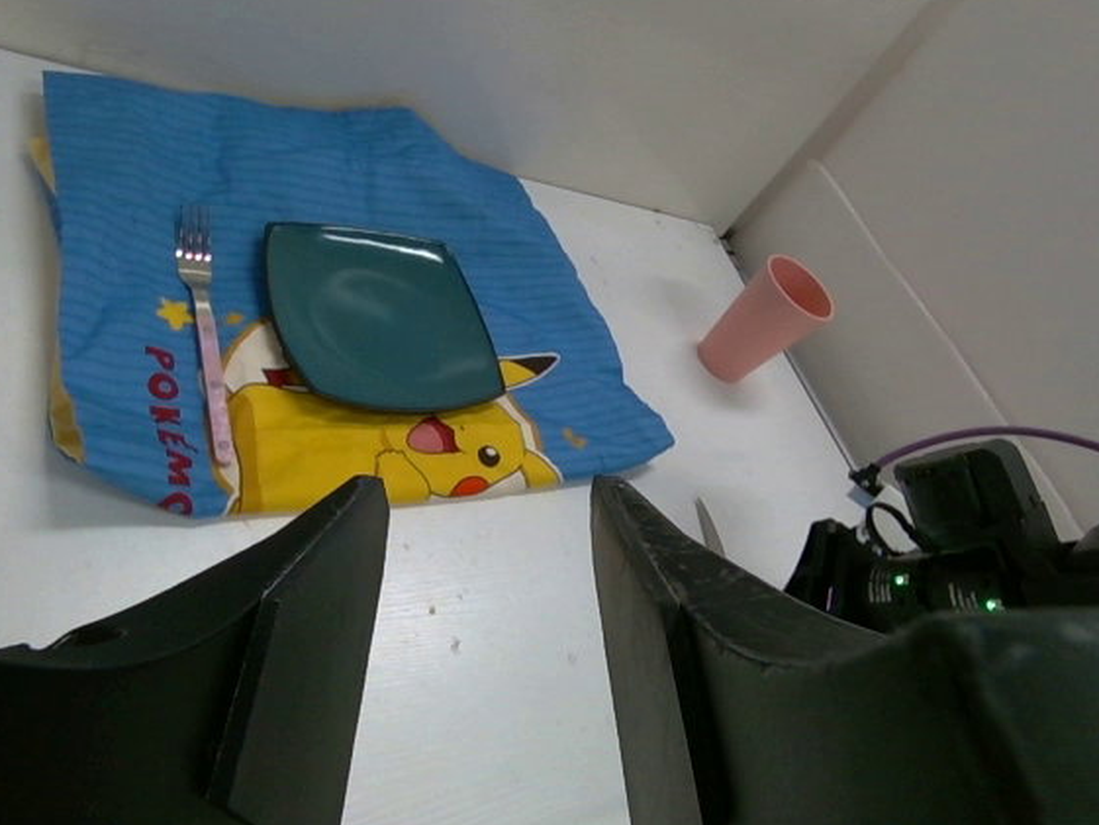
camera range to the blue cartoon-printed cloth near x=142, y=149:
56.4 cm.
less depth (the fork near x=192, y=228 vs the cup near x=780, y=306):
The fork.
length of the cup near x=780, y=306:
14.5 cm.
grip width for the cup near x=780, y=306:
7.0 cm.
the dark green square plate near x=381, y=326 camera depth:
59.6 cm.
